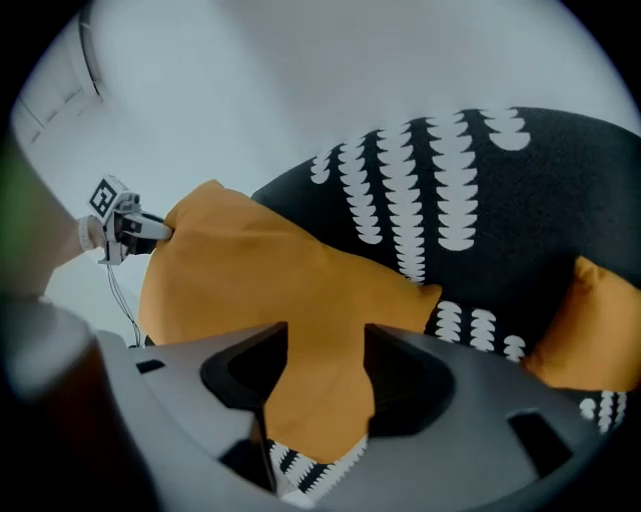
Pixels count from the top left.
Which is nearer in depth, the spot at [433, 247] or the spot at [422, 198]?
The spot at [422, 198].

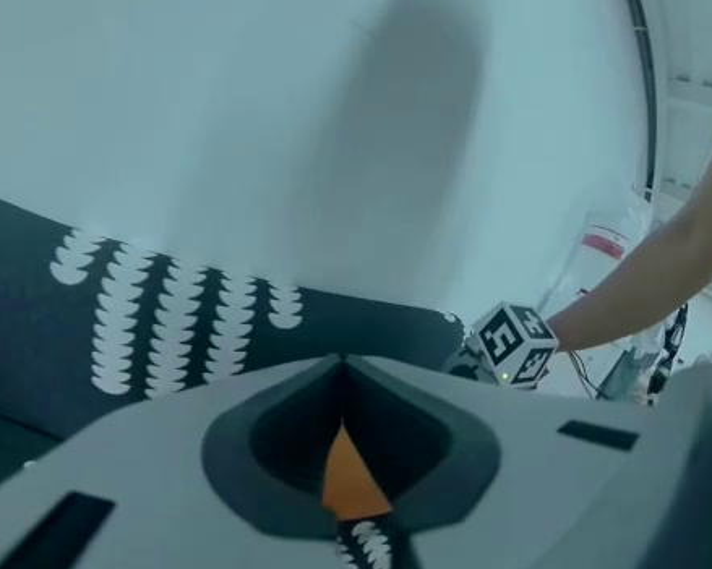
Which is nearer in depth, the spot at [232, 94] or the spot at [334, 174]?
The spot at [232, 94].

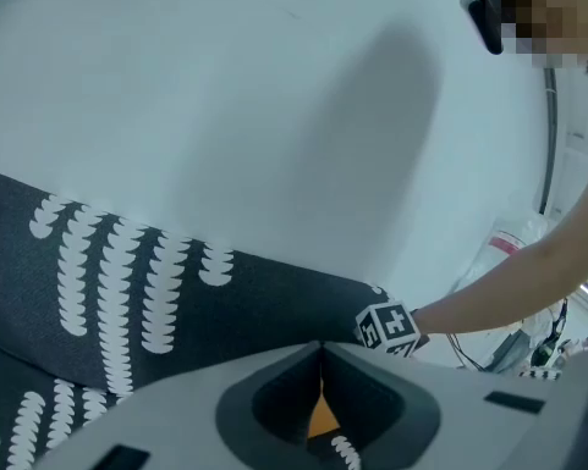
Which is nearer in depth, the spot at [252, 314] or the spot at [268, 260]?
The spot at [252, 314].

